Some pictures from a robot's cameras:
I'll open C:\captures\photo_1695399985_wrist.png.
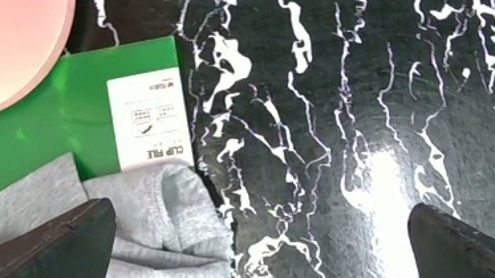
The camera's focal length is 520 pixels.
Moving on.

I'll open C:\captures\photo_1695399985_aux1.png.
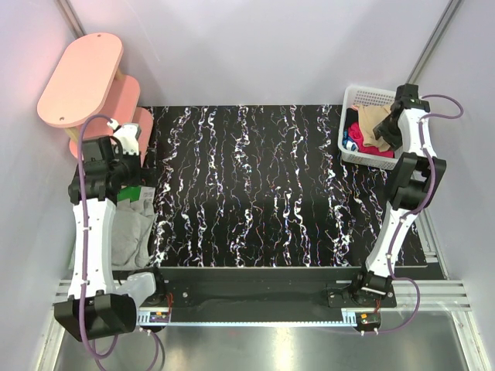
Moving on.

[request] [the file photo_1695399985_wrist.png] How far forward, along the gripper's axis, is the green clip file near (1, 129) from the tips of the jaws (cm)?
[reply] 16.8
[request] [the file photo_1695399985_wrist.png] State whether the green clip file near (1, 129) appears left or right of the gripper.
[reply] left
